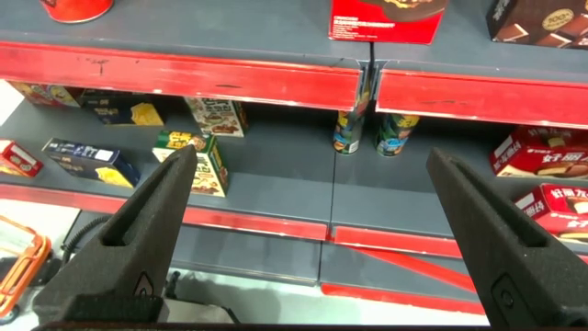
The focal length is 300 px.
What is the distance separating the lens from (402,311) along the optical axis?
1.058 metres

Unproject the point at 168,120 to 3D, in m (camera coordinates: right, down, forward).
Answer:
(-0.326, -0.113, 0.785)

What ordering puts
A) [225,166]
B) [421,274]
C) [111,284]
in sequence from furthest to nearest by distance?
[421,274] → [225,166] → [111,284]

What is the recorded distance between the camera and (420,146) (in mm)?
735

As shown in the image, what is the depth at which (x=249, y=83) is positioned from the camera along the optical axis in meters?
0.316

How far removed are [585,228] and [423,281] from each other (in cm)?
48.3

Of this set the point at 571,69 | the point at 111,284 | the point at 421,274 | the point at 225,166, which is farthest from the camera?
the point at 421,274

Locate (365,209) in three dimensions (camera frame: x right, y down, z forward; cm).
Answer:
(15.8, 9.9, 65.3)

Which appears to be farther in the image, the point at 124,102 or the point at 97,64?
the point at 124,102

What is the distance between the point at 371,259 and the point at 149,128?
31.36 inches

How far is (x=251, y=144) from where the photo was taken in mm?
746

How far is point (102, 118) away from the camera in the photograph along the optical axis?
0.772 m

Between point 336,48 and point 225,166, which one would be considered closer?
point 336,48

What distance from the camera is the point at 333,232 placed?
2.141 feet

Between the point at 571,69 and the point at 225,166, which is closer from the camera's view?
the point at 571,69

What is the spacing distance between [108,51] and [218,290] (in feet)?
3.359

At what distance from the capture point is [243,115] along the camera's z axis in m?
0.739

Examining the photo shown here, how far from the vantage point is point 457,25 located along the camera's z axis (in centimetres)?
32.1

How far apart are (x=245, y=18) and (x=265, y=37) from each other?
0.037 m

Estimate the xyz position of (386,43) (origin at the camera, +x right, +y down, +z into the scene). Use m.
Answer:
(0.095, -0.123, 0.304)

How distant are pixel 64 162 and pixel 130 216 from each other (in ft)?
2.404

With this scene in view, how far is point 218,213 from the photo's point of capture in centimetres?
66.2

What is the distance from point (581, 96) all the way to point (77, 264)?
41.4 centimetres
